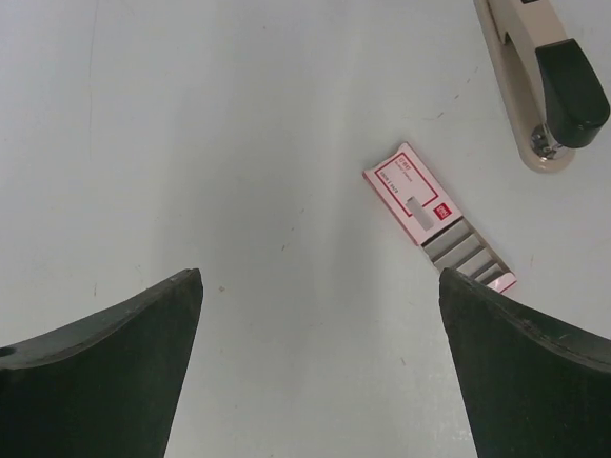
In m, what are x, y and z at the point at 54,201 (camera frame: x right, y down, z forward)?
(-0.211, -0.023, 0.353)

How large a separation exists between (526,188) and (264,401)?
0.244m

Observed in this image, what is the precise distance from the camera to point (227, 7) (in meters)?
0.359

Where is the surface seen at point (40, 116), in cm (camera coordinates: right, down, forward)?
(-23.3, -9.9, 37.0)

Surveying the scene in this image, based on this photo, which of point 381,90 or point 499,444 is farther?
point 381,90

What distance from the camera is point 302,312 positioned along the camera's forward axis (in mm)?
303

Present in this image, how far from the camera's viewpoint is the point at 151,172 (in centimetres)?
34.3

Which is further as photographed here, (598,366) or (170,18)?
(170,18)

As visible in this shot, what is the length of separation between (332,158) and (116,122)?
0.189m

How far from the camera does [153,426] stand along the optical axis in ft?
0.361

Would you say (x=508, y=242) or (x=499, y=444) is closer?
(x=499, y=444)

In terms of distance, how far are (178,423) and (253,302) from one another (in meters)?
0.104

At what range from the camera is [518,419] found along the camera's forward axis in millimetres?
87

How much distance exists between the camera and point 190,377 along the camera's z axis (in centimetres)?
30.9

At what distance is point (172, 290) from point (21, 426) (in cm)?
6.1

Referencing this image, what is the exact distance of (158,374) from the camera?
11.3 cm

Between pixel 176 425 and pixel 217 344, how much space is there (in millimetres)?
66

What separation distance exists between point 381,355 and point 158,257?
18.7cm

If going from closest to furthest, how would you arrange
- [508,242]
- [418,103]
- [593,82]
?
[593,82]
[508,242]
[418,103]

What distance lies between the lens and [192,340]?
0.143m

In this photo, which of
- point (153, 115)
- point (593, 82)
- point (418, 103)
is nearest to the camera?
point (593, 82)

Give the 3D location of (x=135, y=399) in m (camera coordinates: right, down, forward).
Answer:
(-0.041, 0.041, 0.100)

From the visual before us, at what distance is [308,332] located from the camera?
0.300 m
